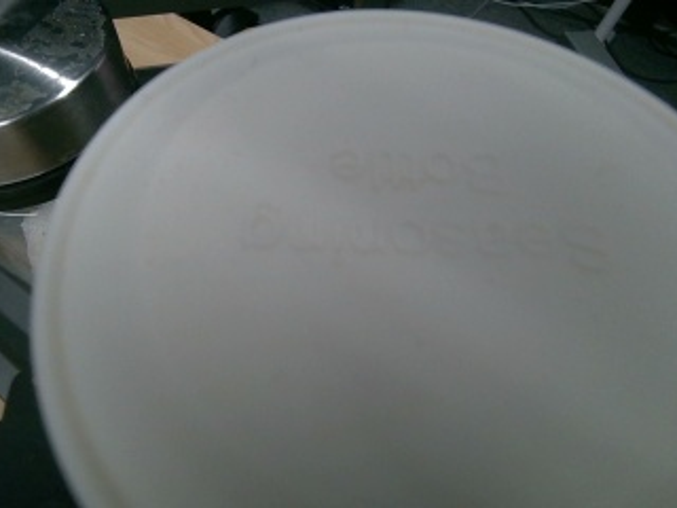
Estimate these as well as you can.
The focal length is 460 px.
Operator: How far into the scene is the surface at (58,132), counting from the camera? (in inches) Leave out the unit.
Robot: 4.2
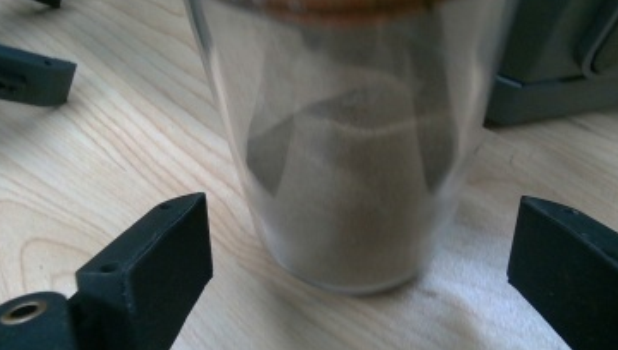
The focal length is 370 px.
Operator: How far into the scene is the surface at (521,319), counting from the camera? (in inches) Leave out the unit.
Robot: 3.5
